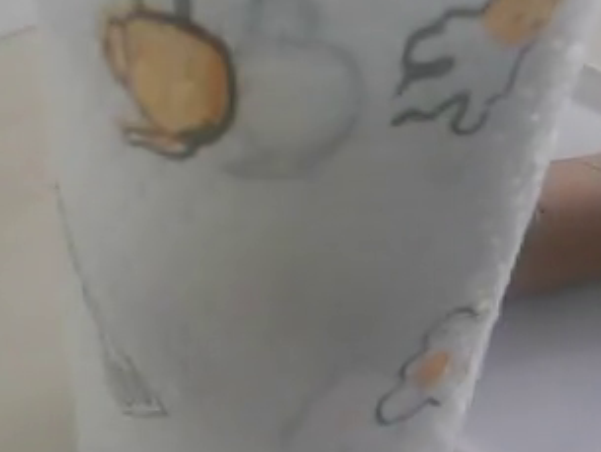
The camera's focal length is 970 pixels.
Camera distance of the roll at (310, 233), in inches? No need to be exact. Tell me briefly.
Maybe 5 inches.
Is it the case that pixel (241, 119) lies farther from the camera than pixel (16, 166)? Return a boolean.
false
How far does pixel (391, 368) lie from the point of view of this shot, in inches? No need to be exact. Tell me briefly.
6 inches or so.
Please tell me the depth of pixel (154, 257) as seen from the camera. Give it in inches. No need to be exact. Answer in a sentence.
Pixel (154, 257) sits about 5 inches away.
Say whether pixel (335, 178) sits closer to the lens than pixel (393, 393) does. Return a boolean.
true
what is distance of pixel (186, 269) to the camera
Give it in inches. No need to be exact. Answer in a sentence.
I'd estimate 5 inches.
